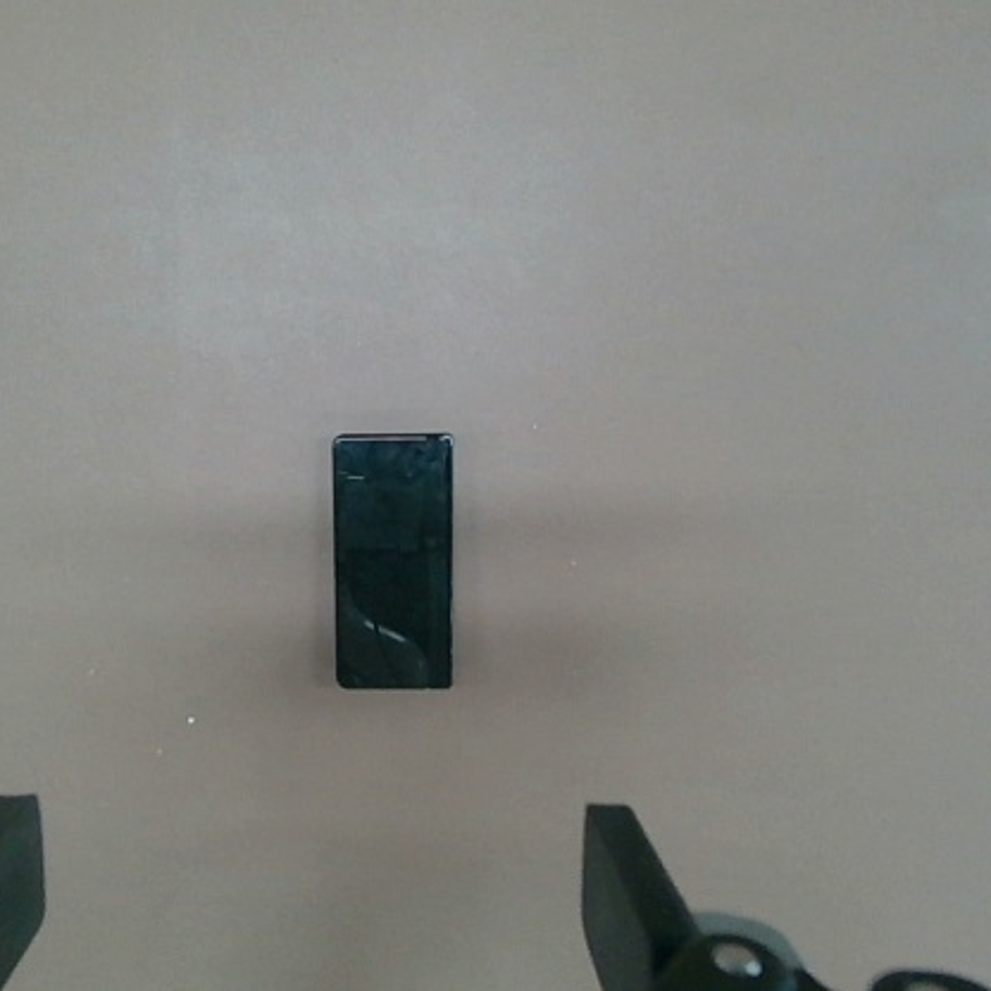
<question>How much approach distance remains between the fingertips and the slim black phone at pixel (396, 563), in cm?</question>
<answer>39.0 centimetres</answer>
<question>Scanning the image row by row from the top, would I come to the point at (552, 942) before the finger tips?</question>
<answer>no</answer>
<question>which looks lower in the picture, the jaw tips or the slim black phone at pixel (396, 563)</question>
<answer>the jaw tips</answer>
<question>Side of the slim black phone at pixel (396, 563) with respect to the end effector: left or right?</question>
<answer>right</answer>
